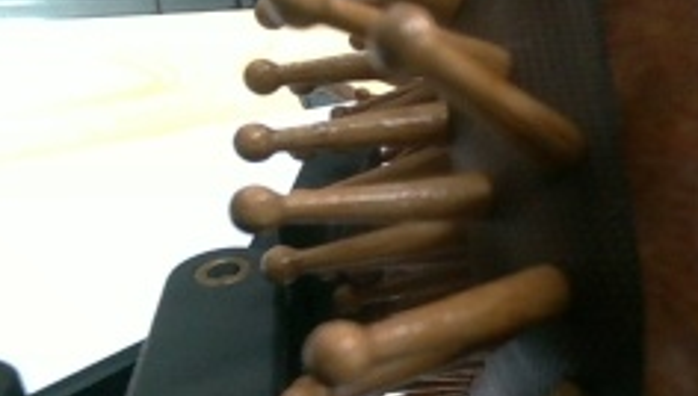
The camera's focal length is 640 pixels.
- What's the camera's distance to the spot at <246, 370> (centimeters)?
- 7.3 cm
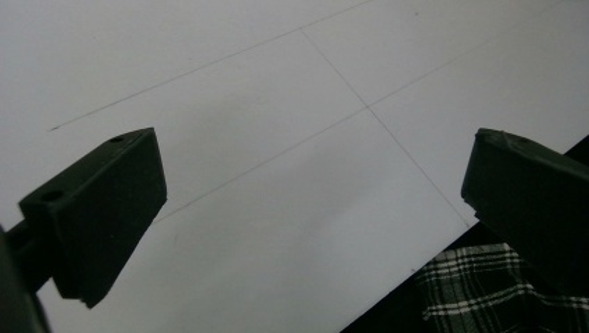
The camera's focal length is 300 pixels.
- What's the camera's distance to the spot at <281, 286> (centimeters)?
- 17.1 cm
